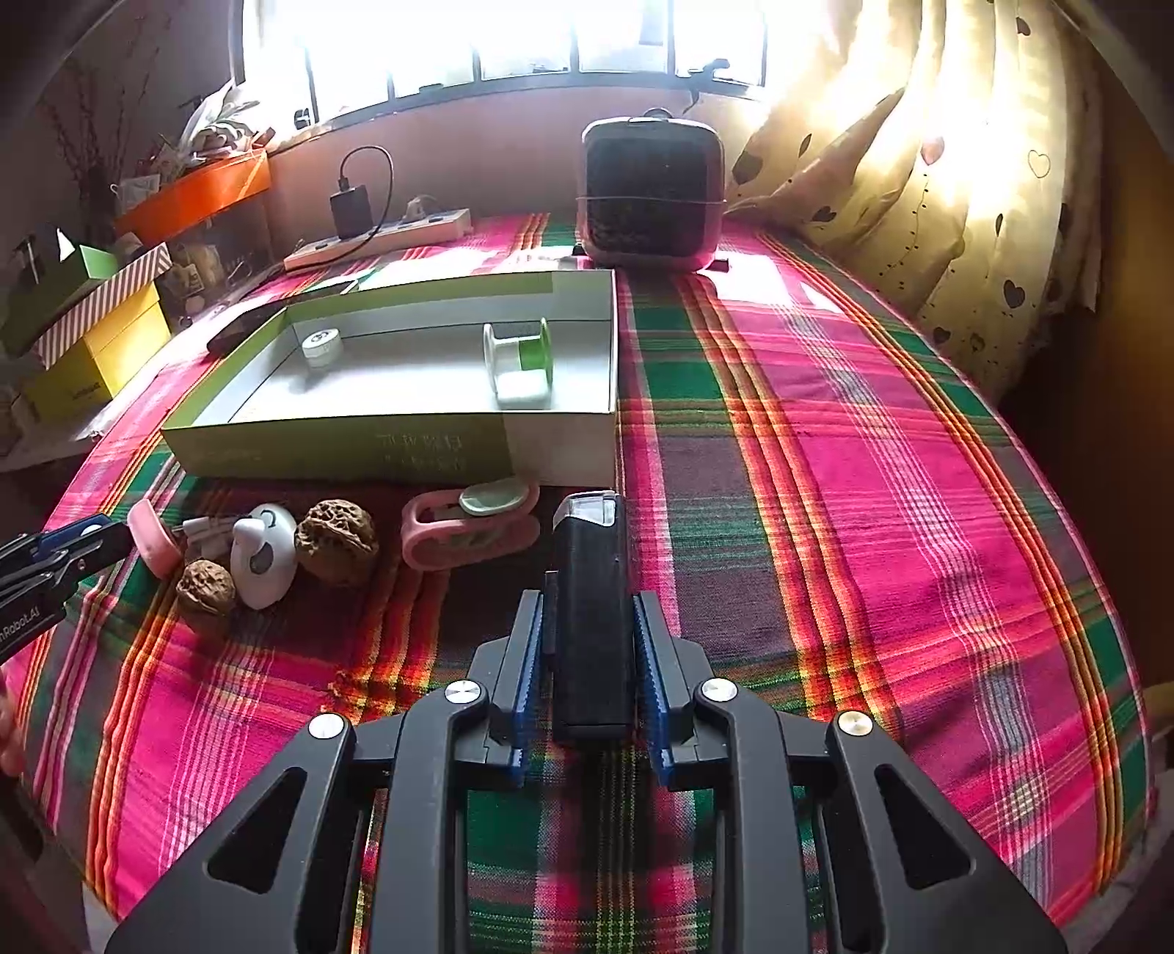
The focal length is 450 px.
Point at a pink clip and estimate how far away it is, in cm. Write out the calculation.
Pixel: (442, 538)
Endpoints: (401, 533), (539, 523)
Size in pixels = √((539 − 401)² + (533 − 523)²) = 138 px
Physical size ≈ 4.7 cm
Depth = focal length × physical size / size in pixels = 450 × 4.7 / 138 = 15.3 cm
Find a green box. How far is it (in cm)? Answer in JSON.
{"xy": [283, 432], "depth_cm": 15.8}
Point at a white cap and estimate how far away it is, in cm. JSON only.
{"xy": [323, 346], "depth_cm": 24.1}
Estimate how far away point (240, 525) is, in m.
0.131
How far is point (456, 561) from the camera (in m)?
0.150
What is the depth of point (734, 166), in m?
0.490
